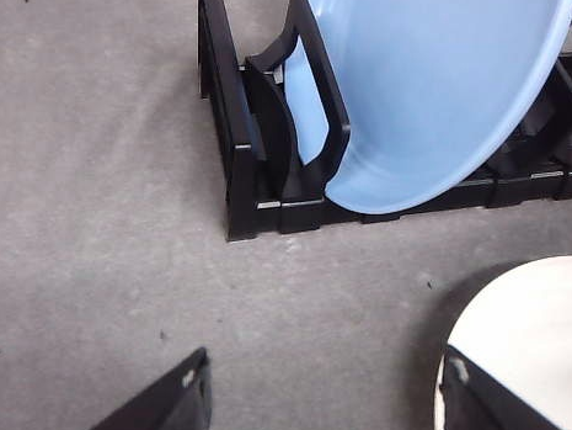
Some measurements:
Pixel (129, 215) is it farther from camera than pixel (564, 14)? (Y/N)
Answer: Y
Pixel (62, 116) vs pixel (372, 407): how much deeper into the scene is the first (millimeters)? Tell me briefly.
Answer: Pixel (62, 116) is farther by 74 mm.
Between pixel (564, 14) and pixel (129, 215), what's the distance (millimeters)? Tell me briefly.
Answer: I get 230 mm.
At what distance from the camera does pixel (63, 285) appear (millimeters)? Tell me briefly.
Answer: That's 287 mm.
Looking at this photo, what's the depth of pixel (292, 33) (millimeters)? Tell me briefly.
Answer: It's about 332 mm away.
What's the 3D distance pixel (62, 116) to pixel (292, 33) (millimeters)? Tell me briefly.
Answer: About 145 mm, straight-line.
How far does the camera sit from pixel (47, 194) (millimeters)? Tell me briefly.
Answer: 315 mm.
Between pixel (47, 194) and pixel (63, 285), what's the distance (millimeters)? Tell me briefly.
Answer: I get 57 mm.
